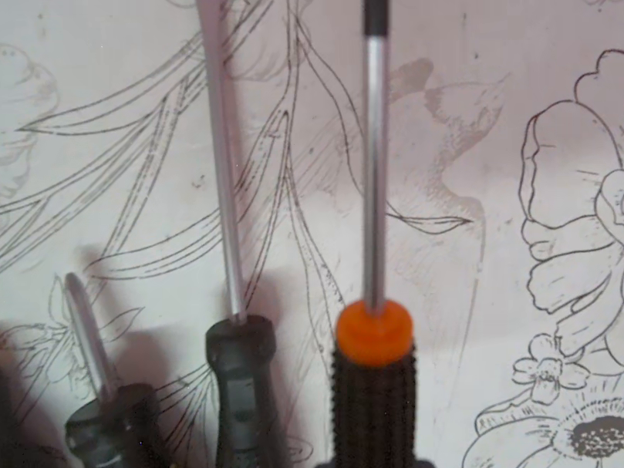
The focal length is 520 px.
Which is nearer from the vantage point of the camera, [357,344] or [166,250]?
[357,344]

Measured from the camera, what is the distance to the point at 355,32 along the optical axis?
0.155 m

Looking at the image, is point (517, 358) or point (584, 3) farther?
point (517, 358)

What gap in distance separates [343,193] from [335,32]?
1.81 inches

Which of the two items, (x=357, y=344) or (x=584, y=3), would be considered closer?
(x=357, y=344)

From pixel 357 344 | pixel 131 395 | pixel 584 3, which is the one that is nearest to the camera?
pixel 357 344

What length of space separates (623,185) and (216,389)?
14.9cm

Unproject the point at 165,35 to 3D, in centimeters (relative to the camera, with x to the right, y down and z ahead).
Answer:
(-4.3, -5.6, 15.9)

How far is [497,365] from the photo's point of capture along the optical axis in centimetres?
17.4

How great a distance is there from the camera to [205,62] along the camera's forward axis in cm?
15.9

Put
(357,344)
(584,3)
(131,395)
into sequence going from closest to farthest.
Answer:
1. (357,344)
2. (584,3)
3. (131,395)

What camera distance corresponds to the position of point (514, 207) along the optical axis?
6.40 inches

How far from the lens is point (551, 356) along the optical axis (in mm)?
172

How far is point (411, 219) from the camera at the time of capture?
16.6 centimetres

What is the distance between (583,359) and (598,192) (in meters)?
0.054

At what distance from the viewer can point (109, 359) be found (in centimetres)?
18.3

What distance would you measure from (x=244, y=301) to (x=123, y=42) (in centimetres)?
8.1

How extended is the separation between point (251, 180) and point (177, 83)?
0.035 meters

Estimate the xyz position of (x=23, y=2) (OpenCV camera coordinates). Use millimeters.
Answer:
(-84, -64, 160)

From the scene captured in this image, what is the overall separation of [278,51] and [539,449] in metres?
0.154

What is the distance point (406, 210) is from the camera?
0.165 meters

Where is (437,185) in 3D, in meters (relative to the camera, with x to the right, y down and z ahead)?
(0.041, -0.015, 0.163)

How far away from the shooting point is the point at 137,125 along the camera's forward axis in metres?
0.165
